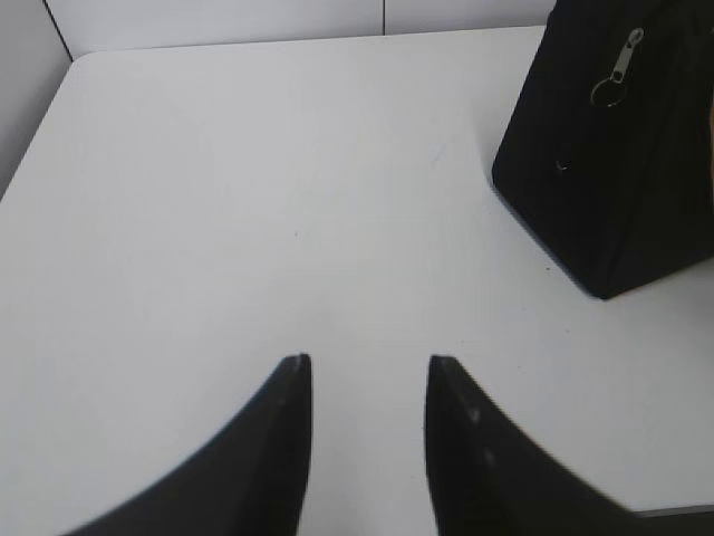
Where in the image can you see the bag?
[615, 144]

How far is point [557, 413] from where the picture was taken, in inches? Digits only.
14.0

Which is farther out, point [470, 58] or point [665, 85]?
point [470, 58]

